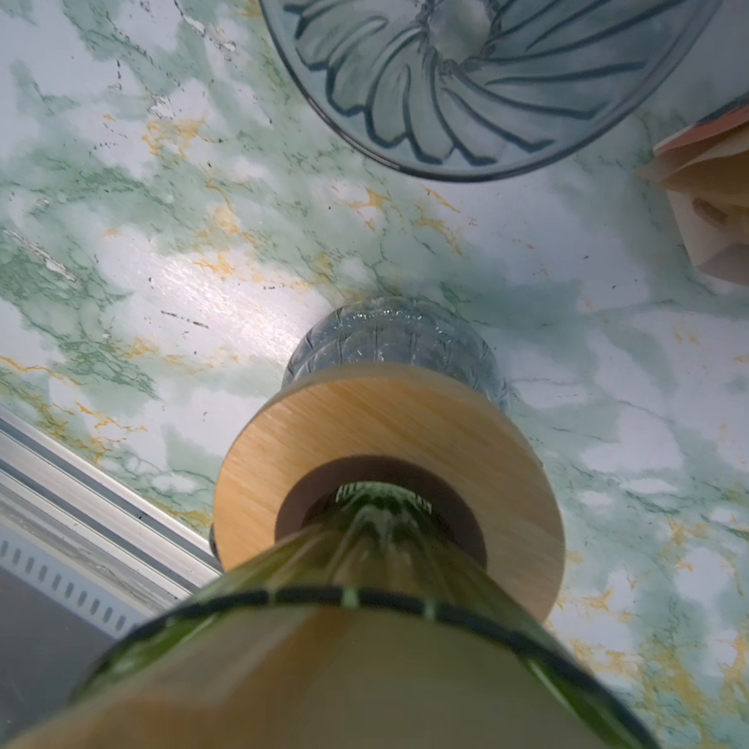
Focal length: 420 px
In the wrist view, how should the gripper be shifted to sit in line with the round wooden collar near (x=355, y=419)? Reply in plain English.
Pointing the fingers straight at the round wooden collar near (x=355, y=419) calls for a shift of 0.000 m right and 0.028 m up.
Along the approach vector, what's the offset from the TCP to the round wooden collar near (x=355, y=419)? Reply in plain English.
Projected onto the approach axis, the distance from the fingertips to the round wooden collar near (x=355, y=419) comes to 0.028 m.
